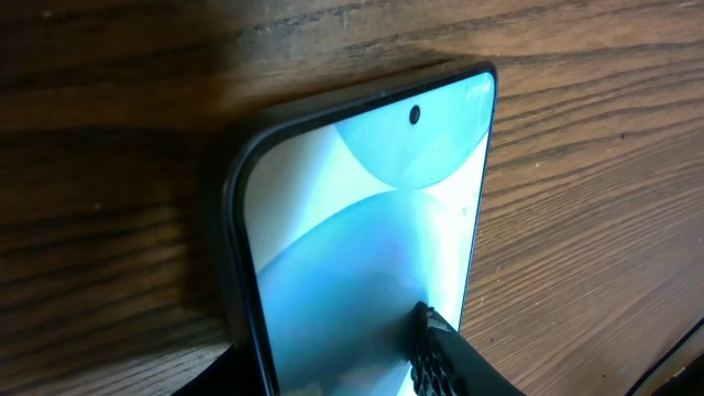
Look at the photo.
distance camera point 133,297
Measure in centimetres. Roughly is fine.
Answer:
Approx. 7 cm.
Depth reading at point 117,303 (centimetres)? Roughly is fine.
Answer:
Approx. 7 cm.
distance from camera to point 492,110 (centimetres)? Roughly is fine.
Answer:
Approx. 9 cm.
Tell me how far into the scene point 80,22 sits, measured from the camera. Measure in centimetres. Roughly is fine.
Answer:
Approx. 5 cm.
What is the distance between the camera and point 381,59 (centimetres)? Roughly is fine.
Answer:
Approx. 8 cm.
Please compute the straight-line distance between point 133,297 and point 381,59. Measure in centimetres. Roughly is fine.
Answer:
Approx. 7 cm.
